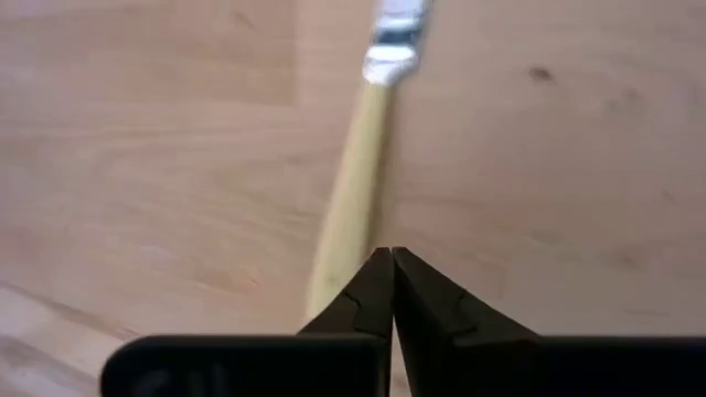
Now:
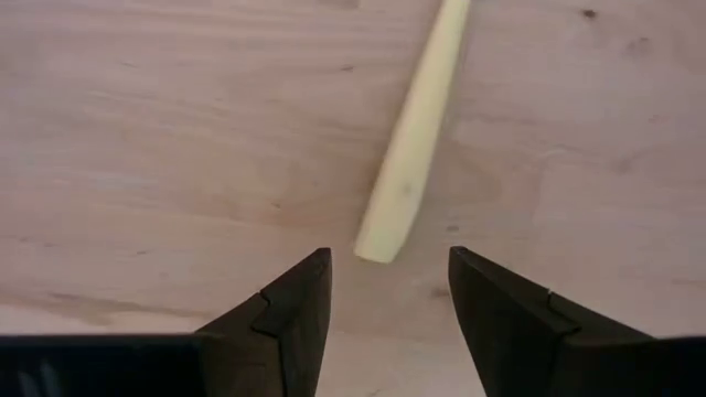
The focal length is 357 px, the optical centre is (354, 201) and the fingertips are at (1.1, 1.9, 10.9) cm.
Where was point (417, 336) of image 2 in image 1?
out of view
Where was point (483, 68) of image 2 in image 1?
[420, 149]
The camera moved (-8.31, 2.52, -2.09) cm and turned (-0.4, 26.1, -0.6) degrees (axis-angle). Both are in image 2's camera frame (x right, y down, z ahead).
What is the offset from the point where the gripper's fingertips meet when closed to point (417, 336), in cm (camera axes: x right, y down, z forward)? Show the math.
Match in image 1: out of view, so can't triangulate
Depth by eye: about 17.7 cm
Right of the camera = (x - centre x) * depth / focal length = (417 - 354) * 17.7 / 357 = 3.1 cm
Down from the camera = (y - centre y) * depth / focal length = (336 - 201) * 17.7 / 357 = 6.7 cm
From the fingertips = (right, down, depth) - fingertips = (3.1, 6.7, 17.7) - (1.1, 1.9, 10.9) = (2.0, 4.8, 6.8) cm
Would the fingertips close on that exact spot? no
